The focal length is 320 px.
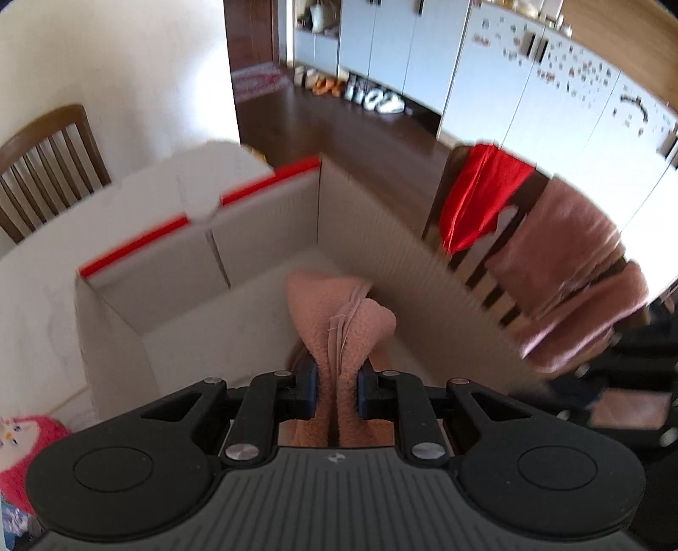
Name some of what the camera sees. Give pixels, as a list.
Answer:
- pink fleece garment (339, 313)
- pink plush toy (25, 441)

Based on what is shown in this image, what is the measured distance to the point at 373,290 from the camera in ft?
0.861

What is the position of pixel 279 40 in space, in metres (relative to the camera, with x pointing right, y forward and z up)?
(-0.514, 2.258, 2.219)

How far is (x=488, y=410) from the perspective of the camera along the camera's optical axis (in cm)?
7.7

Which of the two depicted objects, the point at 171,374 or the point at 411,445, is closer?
the point at 411,445

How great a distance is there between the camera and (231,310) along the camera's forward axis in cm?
27.5

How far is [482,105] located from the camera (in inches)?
55.65

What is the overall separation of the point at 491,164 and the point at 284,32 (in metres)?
2.762

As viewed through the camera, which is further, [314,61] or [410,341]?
[314,61]

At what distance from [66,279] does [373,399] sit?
39.1cm

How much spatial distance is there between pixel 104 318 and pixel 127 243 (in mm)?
59

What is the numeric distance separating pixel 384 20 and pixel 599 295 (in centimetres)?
204.4

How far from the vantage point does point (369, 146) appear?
1731 millimetres

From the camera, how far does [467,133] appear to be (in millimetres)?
1621

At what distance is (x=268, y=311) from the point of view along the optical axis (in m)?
0.277

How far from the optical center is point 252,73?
230.7 centimetres

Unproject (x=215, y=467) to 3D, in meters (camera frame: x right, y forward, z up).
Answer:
(-0.025, 0.055, -0.039)

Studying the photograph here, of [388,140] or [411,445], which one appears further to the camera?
[388,140]
